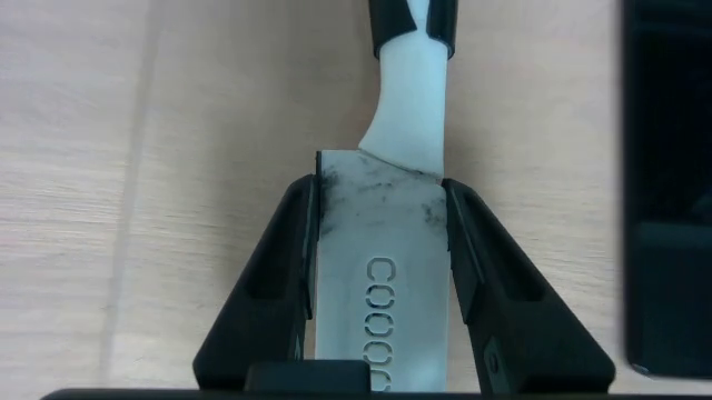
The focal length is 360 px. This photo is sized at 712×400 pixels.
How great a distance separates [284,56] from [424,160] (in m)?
0.09

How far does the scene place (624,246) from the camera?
17.0cm

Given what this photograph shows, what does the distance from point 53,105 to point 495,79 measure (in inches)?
8.26

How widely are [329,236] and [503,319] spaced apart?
62 millimetres

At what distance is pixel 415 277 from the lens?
0.12m

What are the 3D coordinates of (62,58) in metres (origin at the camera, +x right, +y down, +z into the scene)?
(-0.139, -0.067, 0.171)

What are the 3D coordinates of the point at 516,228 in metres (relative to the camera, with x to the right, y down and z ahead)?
(0.075, 0.014, 0.168)

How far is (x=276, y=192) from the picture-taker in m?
0.17

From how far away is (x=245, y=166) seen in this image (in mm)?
167

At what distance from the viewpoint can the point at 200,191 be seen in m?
0.17

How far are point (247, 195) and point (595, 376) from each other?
140mm

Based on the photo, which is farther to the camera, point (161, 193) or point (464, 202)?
point (161, 193)

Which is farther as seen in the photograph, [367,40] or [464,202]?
[367,40]

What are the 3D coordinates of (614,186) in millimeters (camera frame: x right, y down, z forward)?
(125, -6, 173)

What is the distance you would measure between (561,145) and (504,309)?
0.12m

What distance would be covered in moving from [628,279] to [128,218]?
0.759 ft

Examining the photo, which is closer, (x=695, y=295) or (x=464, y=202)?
(x=464, y=202)

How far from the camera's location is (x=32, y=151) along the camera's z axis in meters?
0.16

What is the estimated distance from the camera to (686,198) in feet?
0.57

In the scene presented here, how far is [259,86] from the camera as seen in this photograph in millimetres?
173

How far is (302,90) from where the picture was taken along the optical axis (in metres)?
0.17
